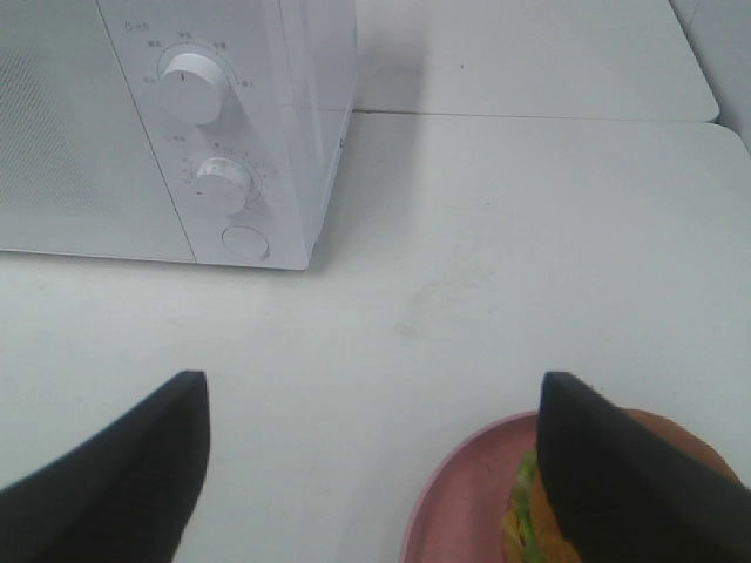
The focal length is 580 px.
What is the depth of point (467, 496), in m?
0.349
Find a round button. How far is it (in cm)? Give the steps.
Pixel: (194, 85)
Edges: (178, 117), (208, 57)
Size in pixels = √((208 - 178)² + (117 - 57)²) = 67 px
True size ≈ 4.0 cm
Distance = focal length · true size / size in pixels = 580 · 4.0 / 67 = 34.6 cm
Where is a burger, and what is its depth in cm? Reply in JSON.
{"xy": [616, 486], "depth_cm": 9.0}
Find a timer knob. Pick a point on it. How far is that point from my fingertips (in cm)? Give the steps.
Where the fingertips would meet: pixel (377, 411), depth ≈ 12.0 cm
Timer knob: pixel (225, 187), depth ≈ 38.7 cm
Forward = object depth - fingertip depth = 38.7 - 12.0 = 26.7 cm
Right of the fingertips ≈ -9.9 cm
Down from the fingertips ≈ -7.9 cm
Distance = √(forward² + right² + down²) = √(26.7² + (-9.9)² + (-7.9)²) = 29.6 cm
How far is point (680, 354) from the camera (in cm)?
42.0
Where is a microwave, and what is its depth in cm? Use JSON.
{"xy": [173, 129], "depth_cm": 37.8}
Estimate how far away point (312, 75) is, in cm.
43.4
